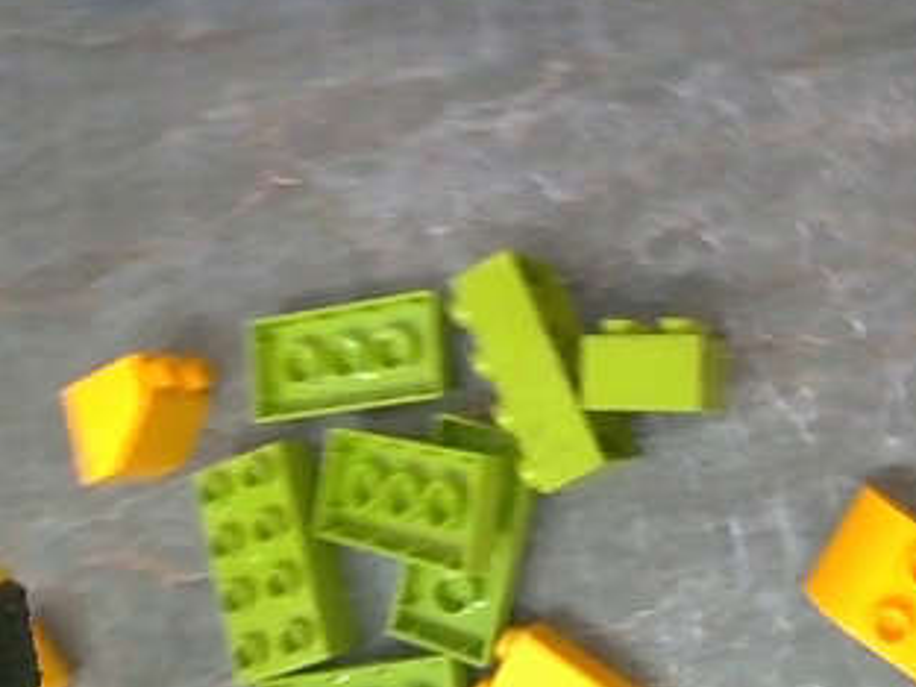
If the lime green lego seen at 286,618 slid sideways at a constant speed, which way, right or left, would get it out of the photo later?
(1) right (2) left
1
Should a rope on the lime green lego seen at 286,618 be pulled leftwards to centre it in the frame?
(1) no (2) yes
1
